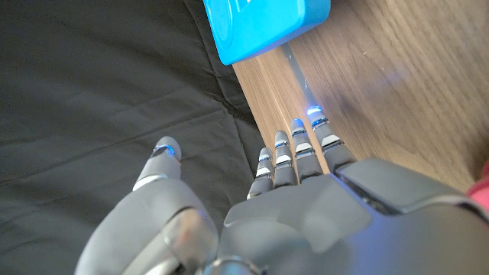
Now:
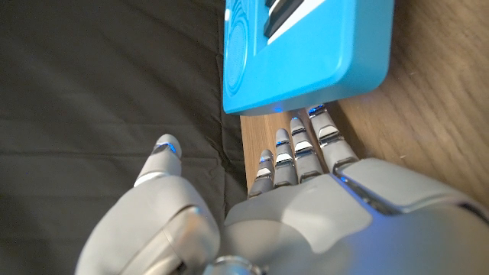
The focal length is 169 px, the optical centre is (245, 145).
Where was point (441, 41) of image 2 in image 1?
out of view
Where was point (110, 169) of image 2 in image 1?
[140, 149]
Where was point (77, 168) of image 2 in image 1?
[115, 157]
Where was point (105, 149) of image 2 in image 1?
[127, 135]
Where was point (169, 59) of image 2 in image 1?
[139, 24]
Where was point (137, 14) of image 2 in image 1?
out of view
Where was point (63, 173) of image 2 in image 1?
[106, 164]
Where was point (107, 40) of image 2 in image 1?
[70, 27]
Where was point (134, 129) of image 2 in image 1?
[142, 109]
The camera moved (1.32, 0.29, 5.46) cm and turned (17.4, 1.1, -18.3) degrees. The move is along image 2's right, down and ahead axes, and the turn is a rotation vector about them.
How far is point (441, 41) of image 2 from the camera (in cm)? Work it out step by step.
Match in image 1: out of view, so can't triangulate
Depth ≈ 9.8 cm
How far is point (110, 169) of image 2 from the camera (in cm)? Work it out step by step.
Match in image 1: (140, 149)
Lens distortion: small
With the camera's turn undone = (140, 149) rotated by (-17.4, -1.1, 18.3) degrees = (129, 166)
Disparity in x = 129 - 110 = 19 px
Pixels from centre = 129 - 245 = -116 px
Depth = (focal length × move right - pixels from centre × move ahead) / disparity = (169 × 1.32 - (-116) × 5.46) / 19 = (223.08 - (-633.36)) / 19 = 856.44 / 19 = 45.1 cm
